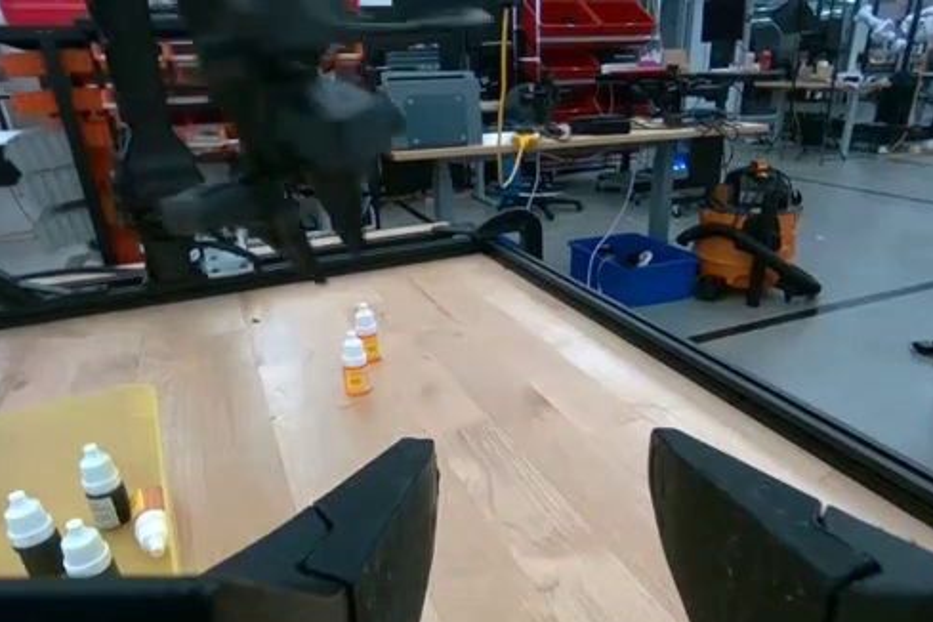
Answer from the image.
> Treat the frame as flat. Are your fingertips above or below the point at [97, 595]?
Above
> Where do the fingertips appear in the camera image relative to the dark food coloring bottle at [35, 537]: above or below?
Above
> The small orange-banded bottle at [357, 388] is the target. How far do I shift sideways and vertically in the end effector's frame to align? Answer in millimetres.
Left by 107 mm / down by 138 mm
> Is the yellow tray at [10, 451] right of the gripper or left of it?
Left
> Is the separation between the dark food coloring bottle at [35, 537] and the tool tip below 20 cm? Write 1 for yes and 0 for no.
0
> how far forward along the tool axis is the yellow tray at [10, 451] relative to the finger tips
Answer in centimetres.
18.6 cm
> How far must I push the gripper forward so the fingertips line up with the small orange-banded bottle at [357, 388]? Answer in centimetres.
33.0 cm
